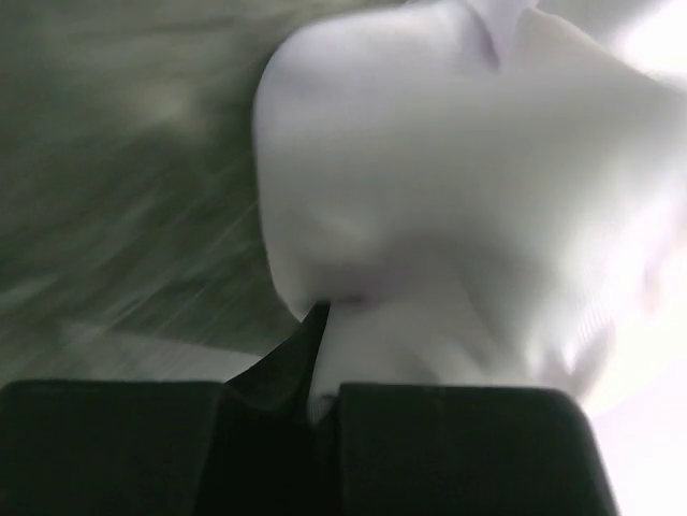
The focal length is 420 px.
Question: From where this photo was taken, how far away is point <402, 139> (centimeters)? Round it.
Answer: 11cm

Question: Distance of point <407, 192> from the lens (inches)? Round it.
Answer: 5in

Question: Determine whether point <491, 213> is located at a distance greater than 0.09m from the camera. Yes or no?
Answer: Yes

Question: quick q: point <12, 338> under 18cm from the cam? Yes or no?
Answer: Yes

